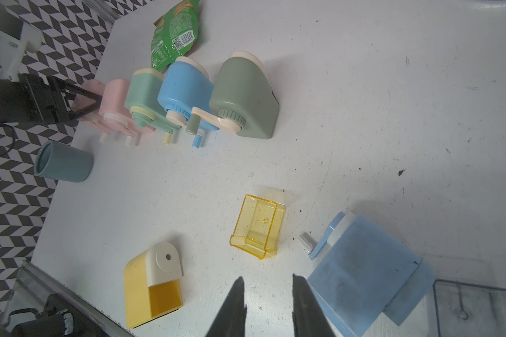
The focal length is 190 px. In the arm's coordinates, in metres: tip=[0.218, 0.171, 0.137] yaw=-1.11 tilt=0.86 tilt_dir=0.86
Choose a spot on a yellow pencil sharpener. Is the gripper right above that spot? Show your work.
Yellow pencil sharpener: at (255, 234)
Spot straight below the gripper: (305, 261)
Offset right in the picture ≈ -0.056 m
Offset up in the picture ≈ 0.025 m
Picture right, in the arm's axes = (cos(yaw), sin(yaw)) = (cos(-1.11), sin(-1.11)) = (0.445, -0.896)
Picture up, in the arm's axes = (-sin(yaw), cos(yaw)) = (0.896, 0.445)
Move = offset right × picture right + offset up × picture up = -0.056 × (0.445, -0.896) + 0.025 × (0.896, 0.445) = (-0.003, 0.061) m
Target = tip + move = (0.218, 0.171) + (-0.003, 0.061) = (0.215, 0.232) m
Distance to move = √((-0.003)² + 0.061²) = 0.061 m
Lined up (within 0.02 m)? 0.061 ≥ 0.02, so no
